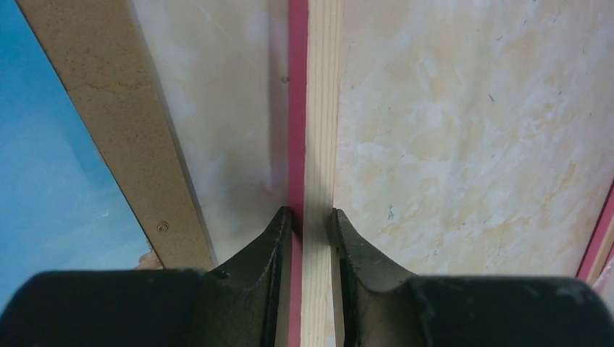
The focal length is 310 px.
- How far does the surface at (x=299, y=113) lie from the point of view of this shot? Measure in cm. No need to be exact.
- Around 13 cm.
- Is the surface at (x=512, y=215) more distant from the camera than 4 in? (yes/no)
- Yes.
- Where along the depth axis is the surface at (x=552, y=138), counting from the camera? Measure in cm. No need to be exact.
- 22 cm.
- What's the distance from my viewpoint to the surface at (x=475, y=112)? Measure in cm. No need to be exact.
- Its depth is about 18 cm.
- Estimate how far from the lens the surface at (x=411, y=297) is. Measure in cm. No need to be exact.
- It's 4 cm away.
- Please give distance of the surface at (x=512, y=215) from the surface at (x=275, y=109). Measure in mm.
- Close to 205 mm.
